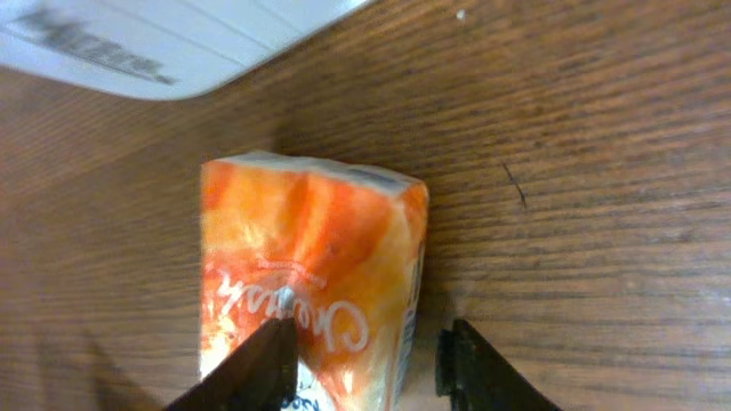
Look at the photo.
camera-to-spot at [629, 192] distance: 77 mm
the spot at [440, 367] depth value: 89 mm
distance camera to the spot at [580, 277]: 84 mm
